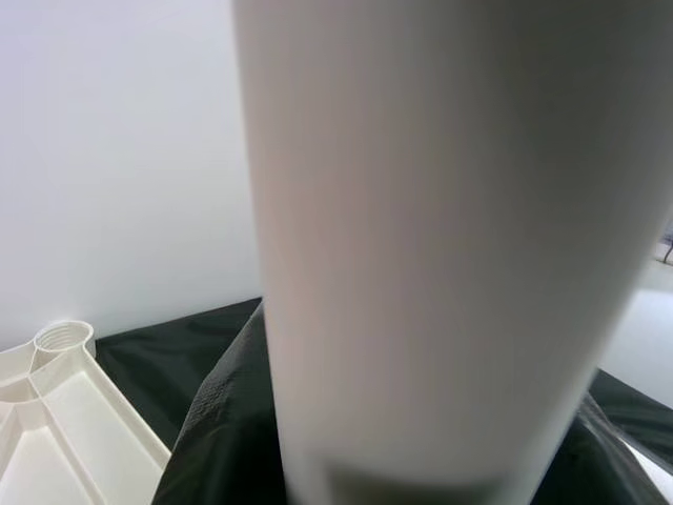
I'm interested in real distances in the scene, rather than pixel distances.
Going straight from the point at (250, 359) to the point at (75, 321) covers 0.48 m.
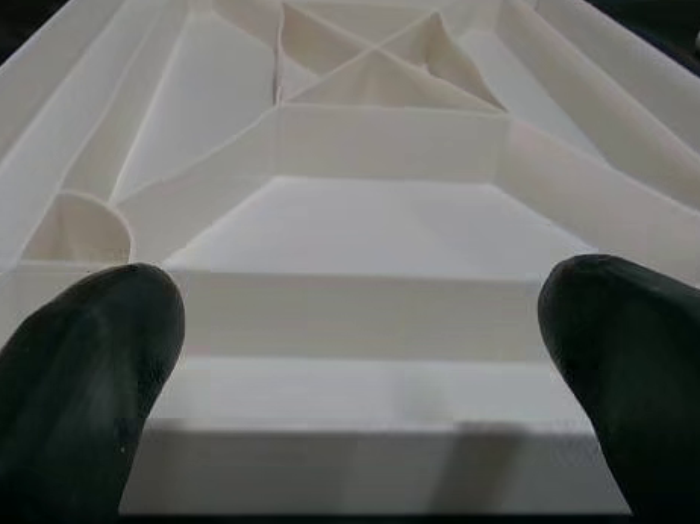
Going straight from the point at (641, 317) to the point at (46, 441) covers 0.07 m.
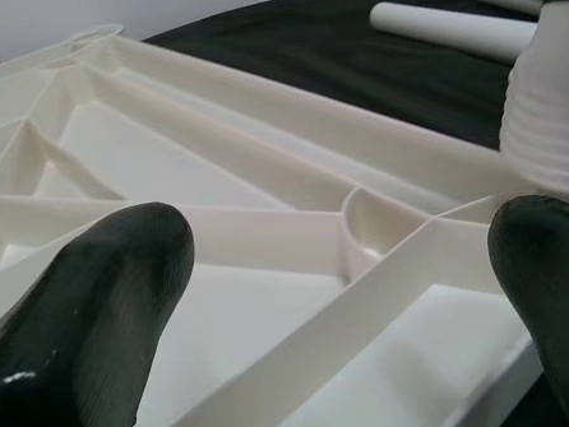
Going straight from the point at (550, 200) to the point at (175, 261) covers 0.07 m.
